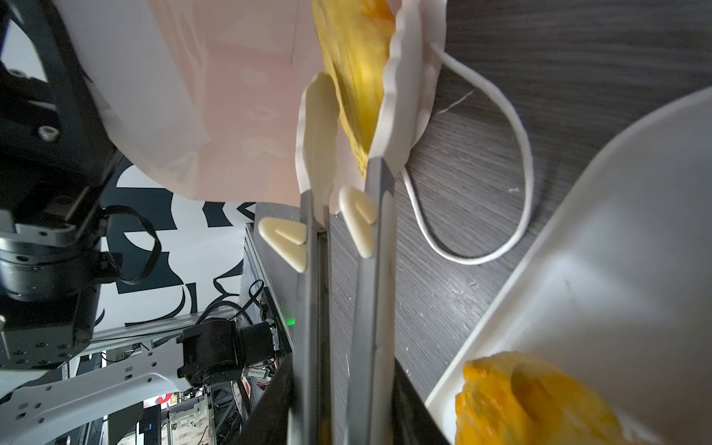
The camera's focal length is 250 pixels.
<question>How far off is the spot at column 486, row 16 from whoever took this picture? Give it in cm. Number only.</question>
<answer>13.5</answer>
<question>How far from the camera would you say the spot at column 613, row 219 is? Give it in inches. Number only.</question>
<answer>3.8</answer>
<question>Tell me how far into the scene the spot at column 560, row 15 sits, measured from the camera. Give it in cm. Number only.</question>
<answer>10.9</answer>
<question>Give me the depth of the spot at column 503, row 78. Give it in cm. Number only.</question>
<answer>12.9</answer>
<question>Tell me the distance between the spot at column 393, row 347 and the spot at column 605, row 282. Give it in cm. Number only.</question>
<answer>9.6</answer>
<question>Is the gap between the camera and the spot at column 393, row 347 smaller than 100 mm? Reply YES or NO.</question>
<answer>YES</answer>
